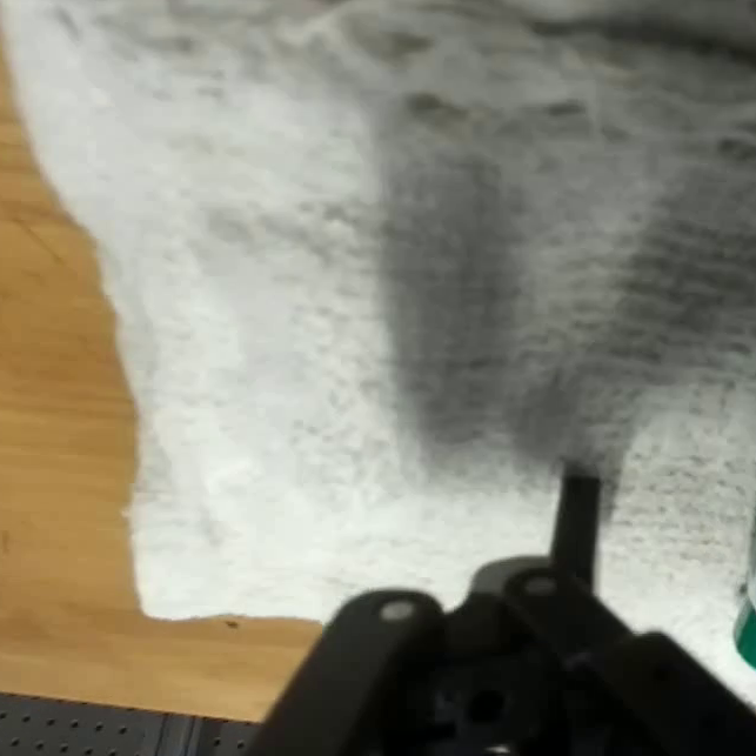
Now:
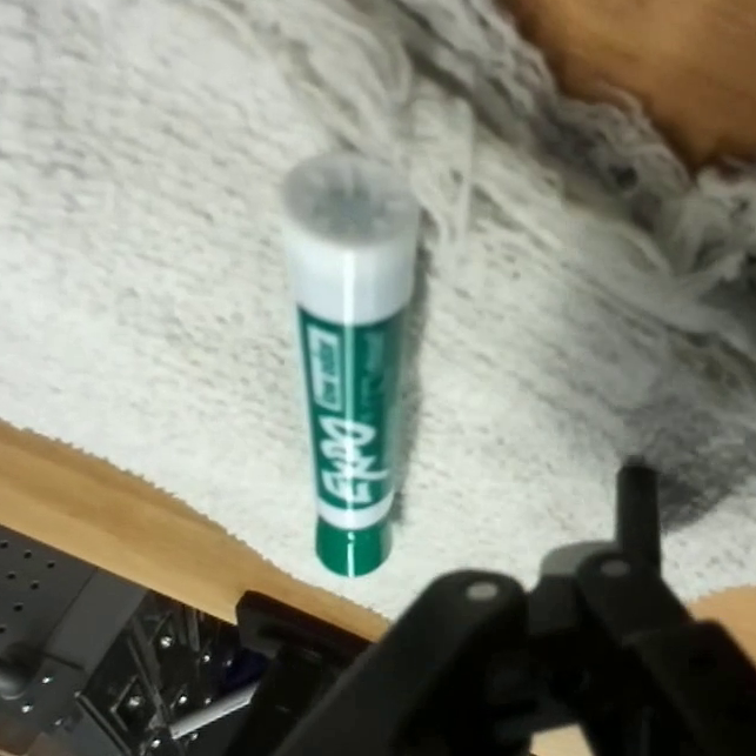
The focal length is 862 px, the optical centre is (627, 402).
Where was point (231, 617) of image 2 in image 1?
hidden
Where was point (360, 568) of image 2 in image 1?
out of view
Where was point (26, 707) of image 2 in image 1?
out of view
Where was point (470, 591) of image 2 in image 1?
on the gripper
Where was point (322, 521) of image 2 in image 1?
out of view
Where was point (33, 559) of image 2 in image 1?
hidden
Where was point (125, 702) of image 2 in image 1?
out of view
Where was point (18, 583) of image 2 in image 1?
out of view
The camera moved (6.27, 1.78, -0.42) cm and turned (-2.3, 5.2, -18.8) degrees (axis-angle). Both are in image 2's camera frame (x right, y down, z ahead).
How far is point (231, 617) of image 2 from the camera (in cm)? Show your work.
In image 1: hidden, so can't triangulate
Depth ≈ 43.6 cm
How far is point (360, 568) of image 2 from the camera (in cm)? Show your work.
In image 1: out of view, so can't triangulate
Depth ≈ 20.5 cm
